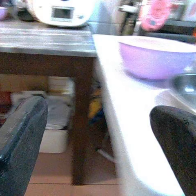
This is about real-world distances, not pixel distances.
### how far away is point (87,79) from point (60,84)
Roughly 22.9 inches.

### Estimate the camera's range to the lilac bowl at (158,55).
Roughly 10.0 inches.

### If I drew a straight line from the lilac bowl at (158,55) to point (68,7), how long would it be?
Roughly 27.1 inches.

### Give me the depth of point (60,84).
Roughly 42.3 inches.

### What depth does the camera see point (177,154) at?
Roughly 3.1 inches.

### In this image, which is closer: point (128,80) or point (87,79)?
Point (128,80).

